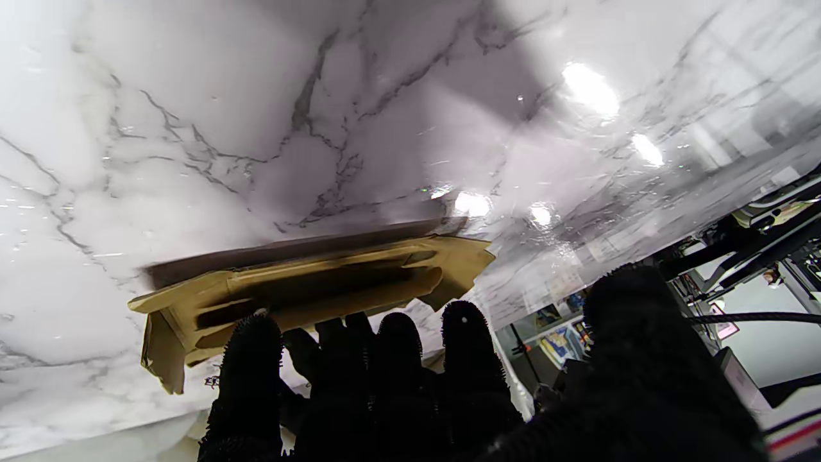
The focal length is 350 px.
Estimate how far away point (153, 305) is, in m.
0.160
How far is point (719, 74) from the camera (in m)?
0.181
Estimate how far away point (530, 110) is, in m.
0.148
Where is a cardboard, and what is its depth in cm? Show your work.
Location: (331, 284)
Edges: (143, 348), (476, 240)
Apparent span = sqrt((476 - 143)**2 + (348 - 240)**2) = 350 px
Real span ~ 19.7 cm
Distance from the camera = focal length * real span / apparent span = 350 * 19.7 / 350 = 19.7 cm
